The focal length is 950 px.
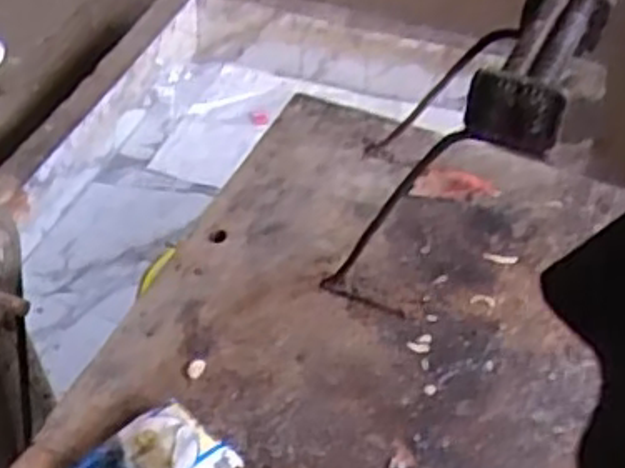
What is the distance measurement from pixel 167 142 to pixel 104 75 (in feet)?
0.744

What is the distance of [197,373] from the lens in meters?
0.826

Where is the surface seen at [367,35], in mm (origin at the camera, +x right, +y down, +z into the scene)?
(138, -504, 2446)

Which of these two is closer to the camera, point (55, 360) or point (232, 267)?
point (232, 267)

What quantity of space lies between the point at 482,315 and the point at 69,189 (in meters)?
1.445

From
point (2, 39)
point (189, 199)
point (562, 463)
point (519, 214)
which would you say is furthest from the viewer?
point (2, 39)

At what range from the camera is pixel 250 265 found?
93.3cm

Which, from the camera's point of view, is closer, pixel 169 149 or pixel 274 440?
pixel 274 440

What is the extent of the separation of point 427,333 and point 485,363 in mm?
57

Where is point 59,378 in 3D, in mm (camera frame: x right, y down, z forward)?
(-513, 295, 1896)

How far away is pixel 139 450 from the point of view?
0.727m

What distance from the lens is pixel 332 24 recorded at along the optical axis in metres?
2.436

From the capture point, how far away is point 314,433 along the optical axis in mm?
791

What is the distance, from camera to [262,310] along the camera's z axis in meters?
0.878

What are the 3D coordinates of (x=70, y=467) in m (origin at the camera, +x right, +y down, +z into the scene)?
(-0.191, 0.185, 0.740)

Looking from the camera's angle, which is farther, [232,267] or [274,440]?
[232,267]

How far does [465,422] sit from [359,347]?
0.374ft

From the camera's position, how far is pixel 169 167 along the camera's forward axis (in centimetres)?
232.3

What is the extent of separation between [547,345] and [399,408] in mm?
151

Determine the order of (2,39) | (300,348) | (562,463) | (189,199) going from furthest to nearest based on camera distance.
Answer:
(2,39)
(189,199)
(300,348)
(562,463)

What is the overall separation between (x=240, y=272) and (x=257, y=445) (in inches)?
8.00

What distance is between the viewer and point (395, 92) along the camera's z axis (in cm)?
246.2

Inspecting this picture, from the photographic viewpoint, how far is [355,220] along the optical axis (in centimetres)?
97.2
